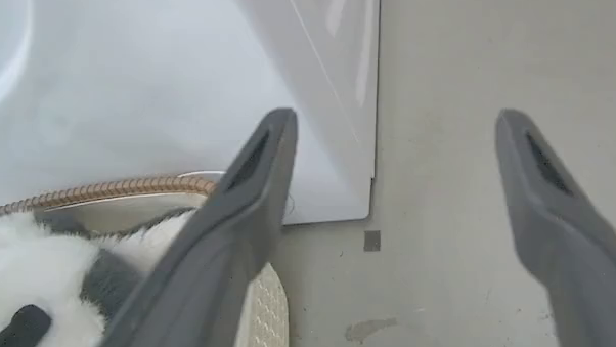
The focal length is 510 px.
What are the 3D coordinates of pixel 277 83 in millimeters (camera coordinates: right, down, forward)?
(-19, -56, 312)

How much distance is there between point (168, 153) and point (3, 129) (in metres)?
0.12

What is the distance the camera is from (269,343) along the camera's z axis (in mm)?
398

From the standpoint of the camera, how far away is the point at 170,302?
0.239 ft

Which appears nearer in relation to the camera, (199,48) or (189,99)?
(199,48)

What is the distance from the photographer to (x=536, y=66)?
20.83 inches

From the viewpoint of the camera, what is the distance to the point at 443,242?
0.47 meters

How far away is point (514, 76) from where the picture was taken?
534 millimetres

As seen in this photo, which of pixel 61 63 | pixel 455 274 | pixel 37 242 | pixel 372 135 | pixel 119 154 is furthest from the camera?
pixel 372 135

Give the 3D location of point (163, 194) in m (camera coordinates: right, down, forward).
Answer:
(-0.113, 0.015, 0.421)

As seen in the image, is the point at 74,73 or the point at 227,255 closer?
the point at 227,255

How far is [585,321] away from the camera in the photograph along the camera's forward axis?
6.7 centimetres

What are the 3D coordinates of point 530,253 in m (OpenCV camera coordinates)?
(0.039, 0.014, 0.087)

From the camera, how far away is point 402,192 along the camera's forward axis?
0.51 m

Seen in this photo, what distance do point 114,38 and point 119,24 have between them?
0.045 ft

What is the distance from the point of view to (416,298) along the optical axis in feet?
1.50

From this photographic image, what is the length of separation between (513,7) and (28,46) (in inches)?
20.28

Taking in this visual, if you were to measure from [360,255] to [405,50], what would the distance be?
26.6cm

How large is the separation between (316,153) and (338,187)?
0.184 feet

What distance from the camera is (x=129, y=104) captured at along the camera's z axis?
0.35 metres

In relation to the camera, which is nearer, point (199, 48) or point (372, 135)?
point (199, 48)

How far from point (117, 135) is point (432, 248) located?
0.29 metres

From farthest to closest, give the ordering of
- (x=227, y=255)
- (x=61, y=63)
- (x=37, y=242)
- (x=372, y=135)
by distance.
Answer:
(x=372, y=135) > (x=37, y=242) > (x=61, y=63) > (x=227, y=255)
